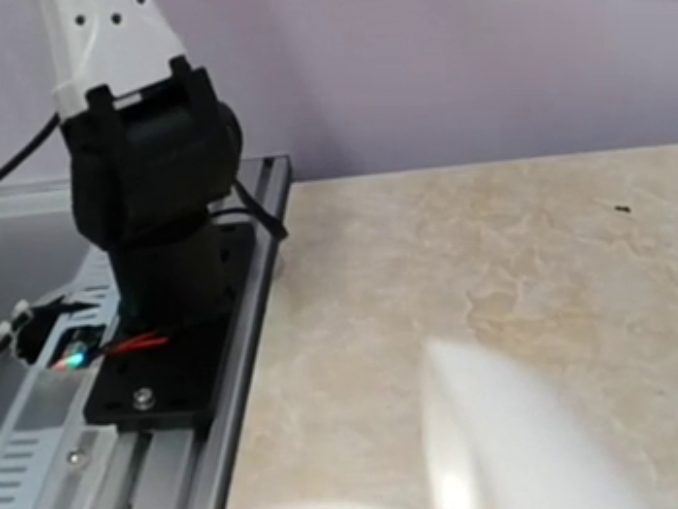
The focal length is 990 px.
Of the spot at pixel (325,311) and the spot at pixel (599,86), the one with the larger depth is the spot at pixel (599,86).
In this image, the depth of the spot at pixel (331,403) is roughly 49.9cm.
By my estimate, the spot at pixel (564,315) is 53.5cm from the camera.
The camera is separated from the spot at pixel (412,113) by 74.7cm.
The vector from the spot at pixel (307,41) to the spot at pixel (599,86) has a length of 22.1cm.
Measured from the camera, the closer of the spot at pixel (307,41) and the spot at pixel (210,265) is the spot at pixel (210,265).
The actual distance between the spot at pixel (331,403) and the spot at pixel (210,265) is close to 11.1cm.
